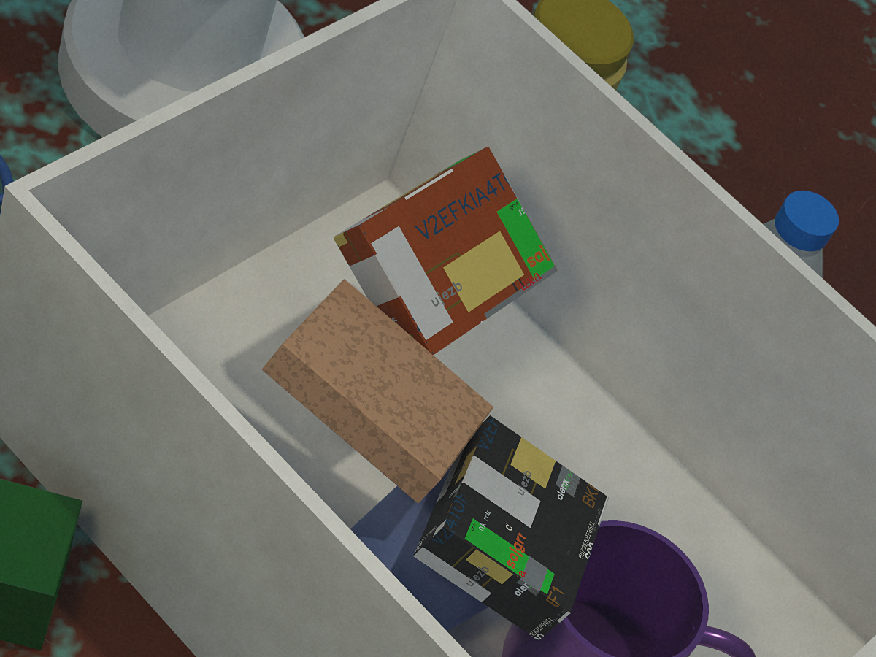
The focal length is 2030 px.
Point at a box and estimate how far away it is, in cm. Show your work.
Location: (447, 252)
Endpoints: (409, 191), (486, 318)
Apparent size = √((486 − 409)² + (318 − 191)²) = 149 px
Physical size ≈ 7.2 cm
Distance from the camera = focal length × physical size / apparent size = 2030 × 7.2 / 149 = 98.1 cm
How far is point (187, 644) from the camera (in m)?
0.969
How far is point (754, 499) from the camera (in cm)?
108.8
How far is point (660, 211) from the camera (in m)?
1.038
